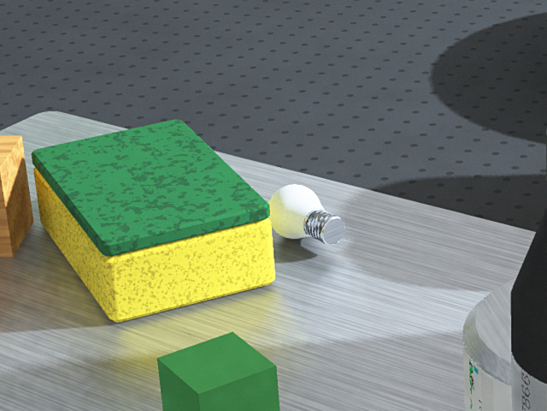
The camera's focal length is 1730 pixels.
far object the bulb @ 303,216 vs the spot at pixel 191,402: The bulb @ 303,216
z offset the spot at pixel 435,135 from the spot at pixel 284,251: 10.3 cm
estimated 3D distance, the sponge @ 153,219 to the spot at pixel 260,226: 4.0 cm
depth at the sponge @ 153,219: 63.9 cm
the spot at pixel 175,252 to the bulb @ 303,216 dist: 6.5 cm
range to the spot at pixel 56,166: 69.2 cm
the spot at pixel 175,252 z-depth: 63.6 cm
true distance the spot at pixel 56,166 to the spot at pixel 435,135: 18.7 cm
